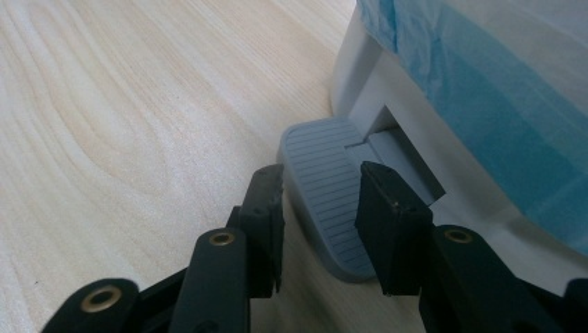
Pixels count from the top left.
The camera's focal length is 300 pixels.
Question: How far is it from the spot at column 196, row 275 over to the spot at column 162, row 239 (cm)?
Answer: 5.5 centimetres

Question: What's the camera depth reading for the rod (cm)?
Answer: Can't see any rod

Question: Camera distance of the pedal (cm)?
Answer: 11.3 centimetres

